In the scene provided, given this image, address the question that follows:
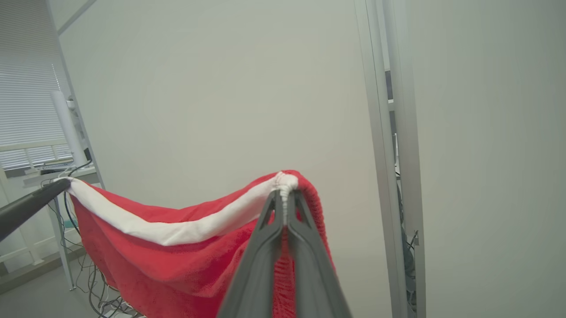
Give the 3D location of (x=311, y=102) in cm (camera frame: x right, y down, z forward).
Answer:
(6.1, -15.5, 45.1)

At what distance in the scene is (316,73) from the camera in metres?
0.433

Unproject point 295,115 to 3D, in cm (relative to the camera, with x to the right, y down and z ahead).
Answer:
(2.9, -13.3, 46.9)

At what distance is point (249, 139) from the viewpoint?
0.515 metres

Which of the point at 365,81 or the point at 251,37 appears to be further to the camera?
the point at 251,37

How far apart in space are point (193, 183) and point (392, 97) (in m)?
0.536

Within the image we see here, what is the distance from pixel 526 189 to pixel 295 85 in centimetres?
43.5

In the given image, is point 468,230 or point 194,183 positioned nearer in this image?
point 468,230

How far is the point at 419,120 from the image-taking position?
0.380 meters

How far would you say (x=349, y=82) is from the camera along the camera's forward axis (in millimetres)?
412

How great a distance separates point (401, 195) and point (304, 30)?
36.8 centimetres

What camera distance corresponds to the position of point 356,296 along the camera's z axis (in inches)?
19.84

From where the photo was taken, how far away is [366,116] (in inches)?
16.24

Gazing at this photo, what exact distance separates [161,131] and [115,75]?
240 millimetres

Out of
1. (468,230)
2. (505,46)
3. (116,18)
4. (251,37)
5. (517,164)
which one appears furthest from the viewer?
(116,18)

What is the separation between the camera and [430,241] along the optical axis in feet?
1.369

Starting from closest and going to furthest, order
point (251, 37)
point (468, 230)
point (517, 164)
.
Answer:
1. point (517, 164)
2. point (468, 230)
3. point (251, 37)

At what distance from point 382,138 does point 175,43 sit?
0.538 meters

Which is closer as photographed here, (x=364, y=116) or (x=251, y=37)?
(x=364, y=116)

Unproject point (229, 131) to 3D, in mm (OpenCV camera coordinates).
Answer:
(-128, -110, 529)

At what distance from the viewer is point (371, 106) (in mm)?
405

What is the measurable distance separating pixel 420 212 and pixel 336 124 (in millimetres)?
234

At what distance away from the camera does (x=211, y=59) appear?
0.501 metres
